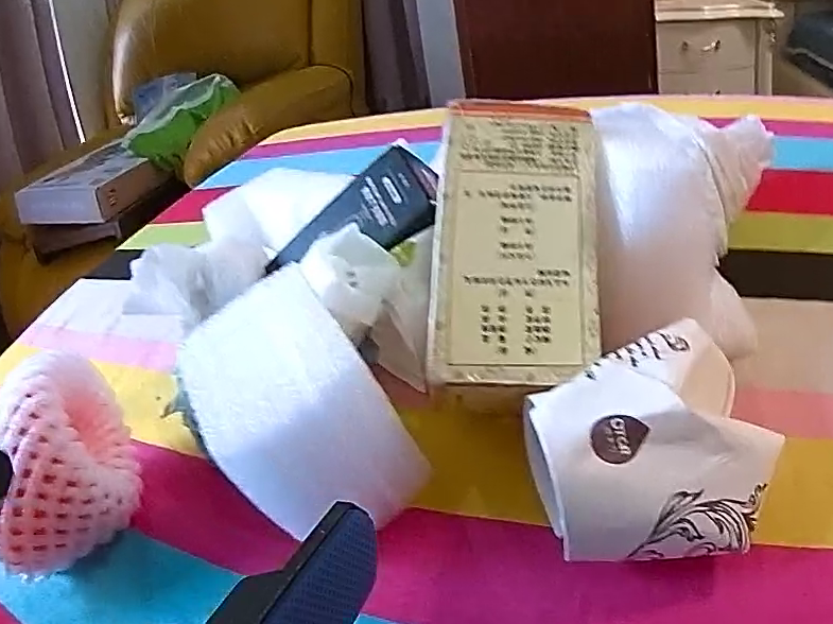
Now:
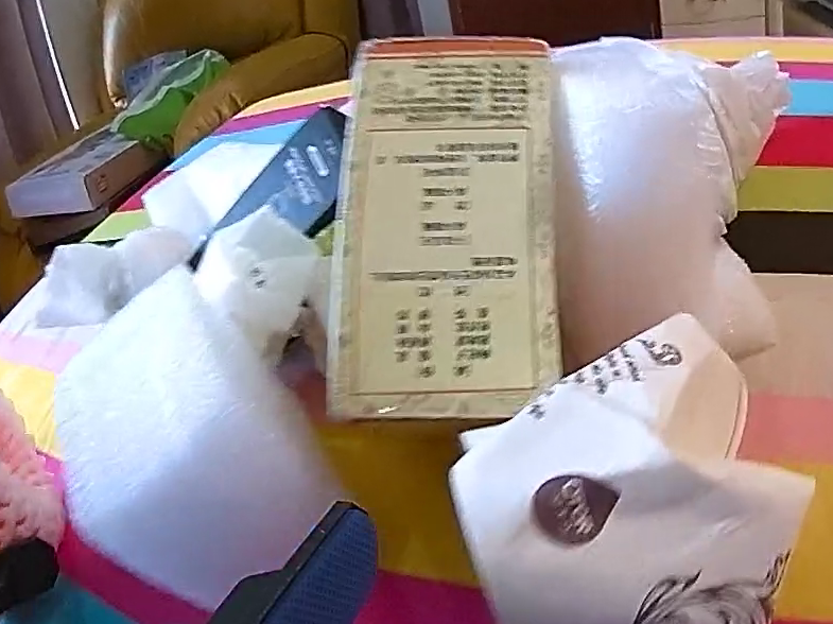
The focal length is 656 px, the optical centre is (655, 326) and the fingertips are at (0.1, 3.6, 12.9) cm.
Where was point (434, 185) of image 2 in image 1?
[509, 215]
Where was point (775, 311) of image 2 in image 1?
[756, 326]
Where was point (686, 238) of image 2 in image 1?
[690, 266]
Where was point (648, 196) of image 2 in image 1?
[664, 233]
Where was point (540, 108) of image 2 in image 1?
[587, 162]
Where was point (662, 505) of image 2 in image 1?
[678, 439]
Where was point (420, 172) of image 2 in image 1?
[498, 204]
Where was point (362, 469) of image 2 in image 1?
[431, 436]
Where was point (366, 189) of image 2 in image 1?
[457, 215]
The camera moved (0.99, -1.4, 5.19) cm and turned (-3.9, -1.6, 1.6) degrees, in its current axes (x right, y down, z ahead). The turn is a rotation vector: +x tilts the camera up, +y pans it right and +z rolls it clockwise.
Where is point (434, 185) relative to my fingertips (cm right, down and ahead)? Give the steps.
In image 1: (509, 215)
Lens distortion: small
Corrected for the turn = (509, 215) rotated by (3.9, 1.6, -1.6) degrees = (523, 173)
Disparity in x = 523 - 434 = 89 px
Pixels from centre = 523 - 655 = -132 px
Depth = (focal length × move right - pixels from centre × move ahead) / disparity = (656 × 0.99 - (-132) × 5.19) / 89 = (649.44 - (-685.08)) / 89 = 1334.52 / 89 = 15.0 cm
Right of the camera ≈ -5.3 cm
Down from the camera ≈ -3.4 cm
Offset = (right, down, depth) - fingertips = (-5.3, -3.4, 15.0) - (0.1, 3.6, 12.9) = (-5.4, -7.0, 2.1) cm
Between the fingers? no
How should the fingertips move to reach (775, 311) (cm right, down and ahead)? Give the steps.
In image 1: (756, 326)
Lens distortion: small
Corrected for the turn = (756, 326) rotated by (3.9, 1.6, -1.6) degrees = (774, 278)
Disparity in y = 278 - 311 = -33 px
Pixels from centre = 278 - 326 = -48 px
Depth = (focal length × move down - pixels from centre × move ahead) / disparity = (656 × (-1.4) - (-48) × 5.19) / (-33) = (-918.4 - (-249.12)) / (-33) = -669.28 / (-33) = 20.3 cm
Right of the camera = (x - centre x) × depth / focal length = (775 - 655) × 20.3 / 656 = 3.7 cm
Down from the camera = (y - centre y) × depth / focal length = (311 - 326) × 20.3 / 656 = -0.5 cm
Offset = (right, down, depth) - fingertips = (3.7, -0.5, 20.3) - (0.1, 3.6, 12.9) = (3.6, -4.1, 7.4) cm
Between the fingers? no
